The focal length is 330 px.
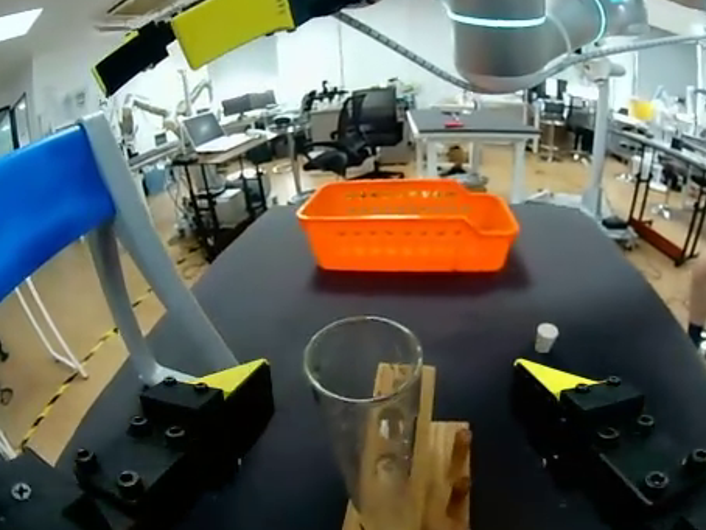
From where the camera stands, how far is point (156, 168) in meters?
4.17

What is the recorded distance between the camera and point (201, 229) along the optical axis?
214.1 cm

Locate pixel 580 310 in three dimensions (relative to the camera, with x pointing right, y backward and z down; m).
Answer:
(0.273, -0.329, 0.060)

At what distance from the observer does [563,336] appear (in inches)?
11.80

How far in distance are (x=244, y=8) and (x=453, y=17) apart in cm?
25.5

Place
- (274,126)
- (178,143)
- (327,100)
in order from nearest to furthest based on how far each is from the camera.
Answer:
(274,126)
(178,143)
(327,100)

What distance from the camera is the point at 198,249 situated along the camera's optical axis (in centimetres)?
237.5

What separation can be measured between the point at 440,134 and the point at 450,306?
1.40 m

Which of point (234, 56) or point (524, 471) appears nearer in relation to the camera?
point (524, 471)

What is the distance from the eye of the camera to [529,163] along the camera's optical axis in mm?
3588

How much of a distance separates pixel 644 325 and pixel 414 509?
1.169 feet

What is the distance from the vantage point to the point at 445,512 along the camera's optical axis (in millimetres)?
167

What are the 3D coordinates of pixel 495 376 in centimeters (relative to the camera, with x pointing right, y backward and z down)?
(13.1, -27.8, 10.8)

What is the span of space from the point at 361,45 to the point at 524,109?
264.4cm

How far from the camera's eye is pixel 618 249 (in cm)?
42.5

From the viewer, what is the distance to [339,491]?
206 mm

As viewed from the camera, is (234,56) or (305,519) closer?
(305,519)

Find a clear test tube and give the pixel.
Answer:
(361, 432)
